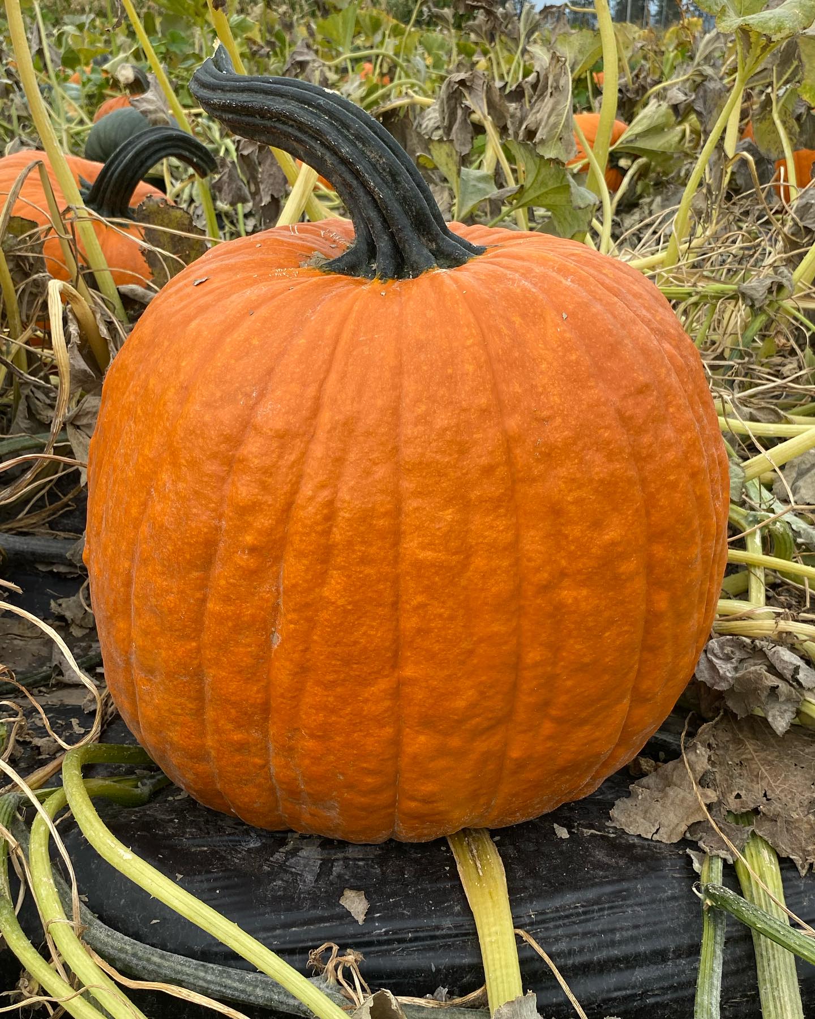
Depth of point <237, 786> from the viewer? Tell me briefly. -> The depth at point <237, 786> is 79.5 cm.
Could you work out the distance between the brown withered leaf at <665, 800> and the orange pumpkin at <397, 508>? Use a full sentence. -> The estimated distance from the orange pumpkin at <397, 508> to the brown withered leaf at <665, 800> is 26.8 cm.
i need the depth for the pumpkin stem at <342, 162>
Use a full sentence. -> From the lens, the pumpkin stem at <342, 162> is about 77.0 cm away.
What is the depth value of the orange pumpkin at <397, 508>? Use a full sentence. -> From the viewpoint of this photo, the orange pumpkin at <397, 508> is 72.8 cm away.
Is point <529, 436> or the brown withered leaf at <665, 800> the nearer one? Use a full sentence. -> Comparing point <529, 436> and the brown withered leaf at <665, 800>, the smaller distance from the camera belongs to point <529, 436>.
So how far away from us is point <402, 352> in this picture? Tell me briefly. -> Point <402, 352> lies at roughly 73.3 cm from the camera.
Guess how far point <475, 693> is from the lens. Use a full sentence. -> The estimated depth of point <475, 693> from the camera is 75.0 cm.
